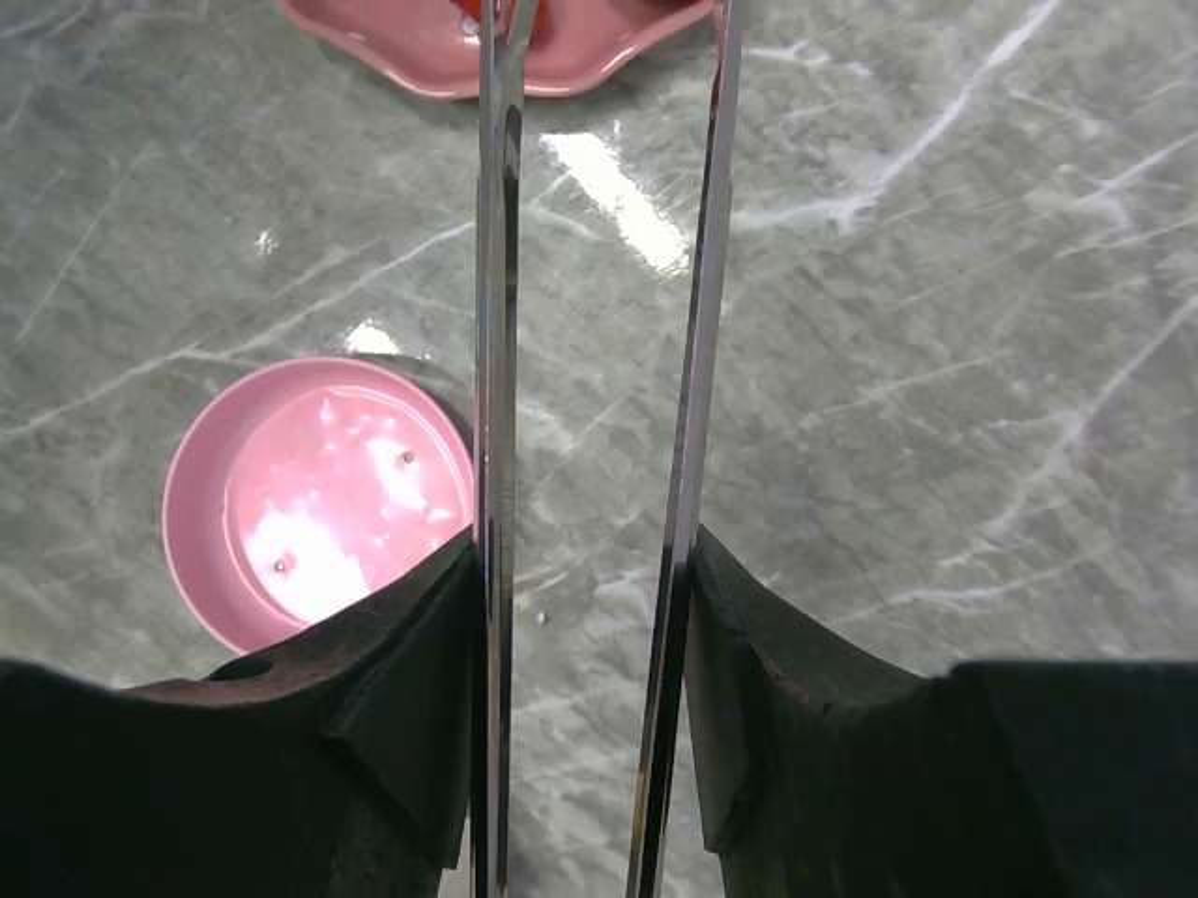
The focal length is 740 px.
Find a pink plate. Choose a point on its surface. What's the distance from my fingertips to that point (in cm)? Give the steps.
Where the fingertips would meet: at (586, 536), depth ≈ 14.9 cm
Pink plate: at (322, 476), depth ≈ 28.0 cm
Forward = object depth - fingertip depth = 28.0 - 14.9 = 13.1 cm
Right of the fingertips ≈ -10.5 cm
Down from the fingertips ≈ -0.7 cm
Total distance = sqrt(forward^2 + right^2 + down^2) = sqrt(13.1^2 + (-10.5)^2 + (-0.7)^2) = 16.8 cm
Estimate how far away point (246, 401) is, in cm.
26.6
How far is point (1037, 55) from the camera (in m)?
0.246
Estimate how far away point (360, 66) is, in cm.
26.4
